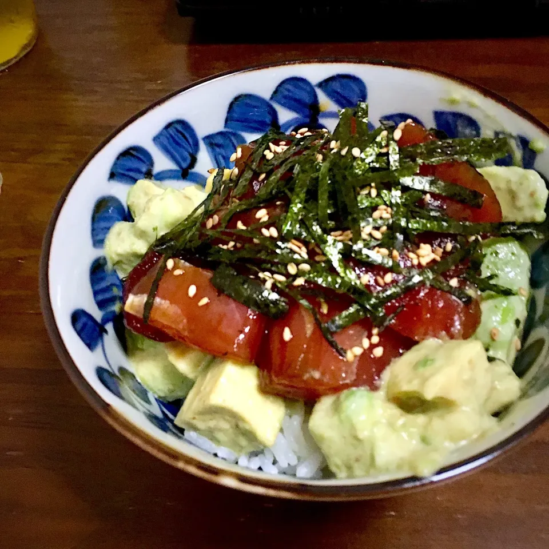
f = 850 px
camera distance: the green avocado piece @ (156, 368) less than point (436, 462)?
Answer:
no
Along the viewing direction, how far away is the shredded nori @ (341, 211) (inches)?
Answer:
about 8.6 inches
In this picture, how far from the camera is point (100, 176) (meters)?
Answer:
about 0.248 meters
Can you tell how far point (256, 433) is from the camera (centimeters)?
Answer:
about 20.3 centimeters
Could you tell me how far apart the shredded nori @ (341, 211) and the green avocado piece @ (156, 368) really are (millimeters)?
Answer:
about 64 millimeters
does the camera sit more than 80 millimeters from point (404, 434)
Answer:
yes
